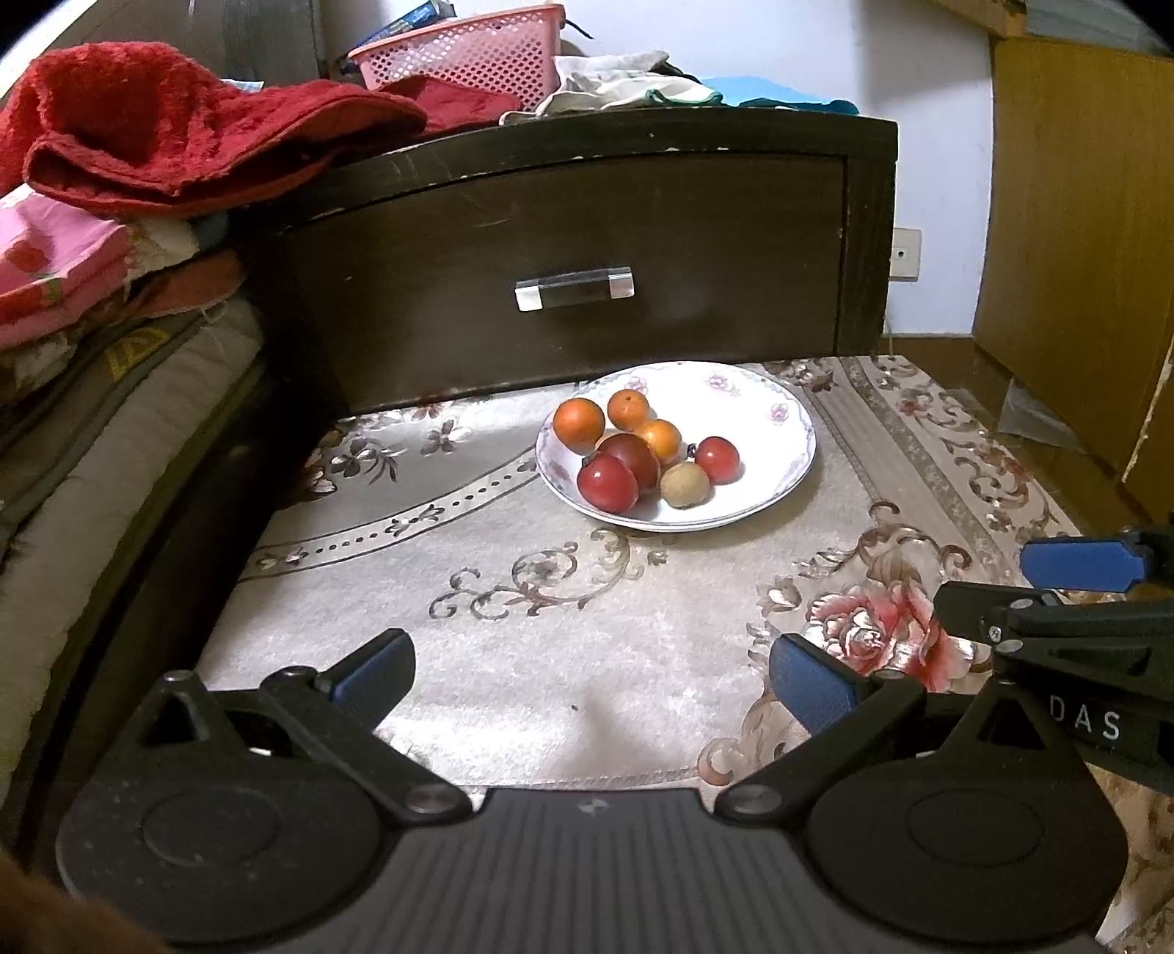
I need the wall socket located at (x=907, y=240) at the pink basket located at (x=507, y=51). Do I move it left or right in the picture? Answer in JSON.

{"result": "left"}

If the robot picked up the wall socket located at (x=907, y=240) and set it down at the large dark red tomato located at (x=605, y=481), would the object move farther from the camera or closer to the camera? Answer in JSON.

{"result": "closer"}

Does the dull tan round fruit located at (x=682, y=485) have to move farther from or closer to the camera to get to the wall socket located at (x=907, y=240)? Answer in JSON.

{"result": "farther"}

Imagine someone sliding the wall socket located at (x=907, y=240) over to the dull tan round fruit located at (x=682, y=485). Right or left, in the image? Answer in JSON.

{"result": "left"}

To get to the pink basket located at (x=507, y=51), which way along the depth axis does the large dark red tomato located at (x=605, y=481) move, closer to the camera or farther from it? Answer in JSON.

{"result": "farther"}

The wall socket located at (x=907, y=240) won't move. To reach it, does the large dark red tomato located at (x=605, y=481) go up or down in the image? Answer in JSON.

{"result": "up"}

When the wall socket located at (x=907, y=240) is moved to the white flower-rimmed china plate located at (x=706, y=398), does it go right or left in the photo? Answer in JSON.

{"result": "left"}

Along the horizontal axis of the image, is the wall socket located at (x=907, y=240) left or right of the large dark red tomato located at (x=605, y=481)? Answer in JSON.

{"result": "right"}

